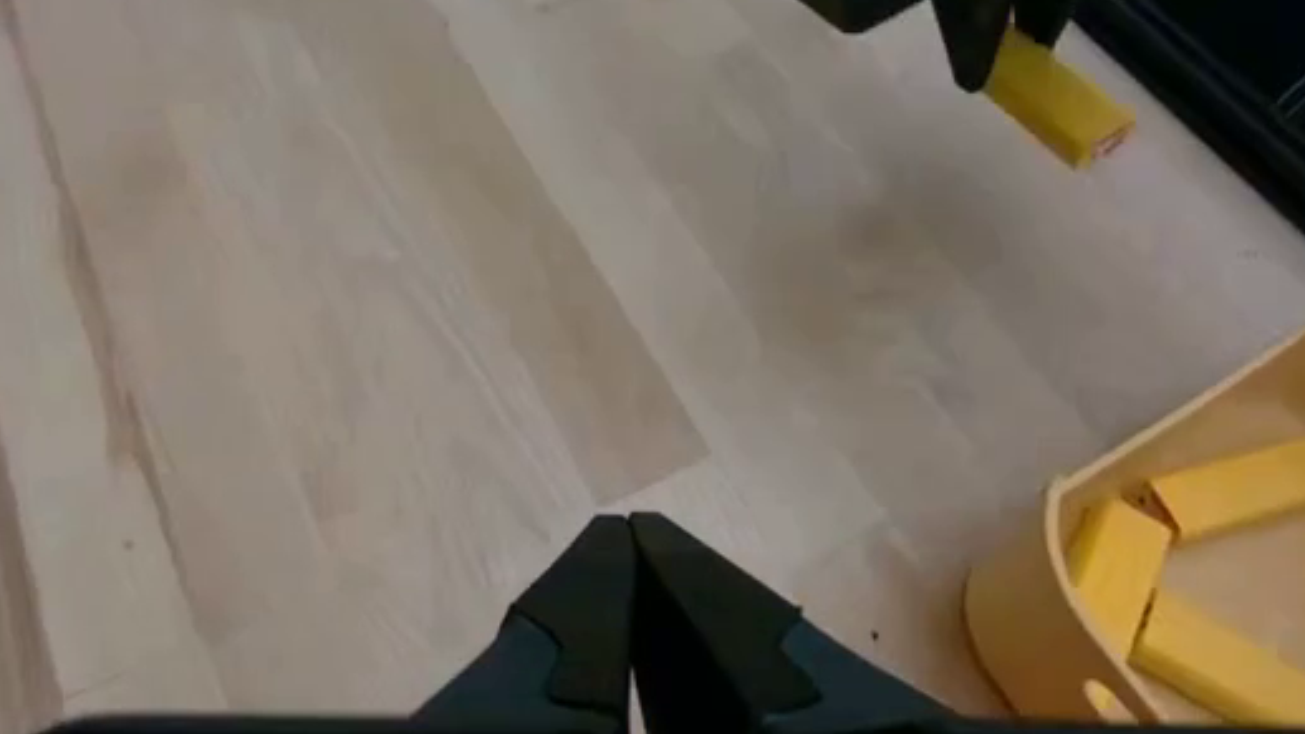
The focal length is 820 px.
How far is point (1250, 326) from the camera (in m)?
0.34
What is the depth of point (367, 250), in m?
0.34
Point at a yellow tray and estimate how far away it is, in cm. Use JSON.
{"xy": [1270, 576], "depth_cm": 28.9}
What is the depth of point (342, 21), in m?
0.40
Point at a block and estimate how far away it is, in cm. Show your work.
Pixel: (1220, 495)
Edge pixels: (1243, 454), (1260, 517)
Apparent span = √((1260 − 1243)² + (517 − 454)²) = 65 px
Actual span ≈ 2.3 cm
Distance = focal length × actual span / apparent span = 820 × 2.3 / 65 = 29.0 cm
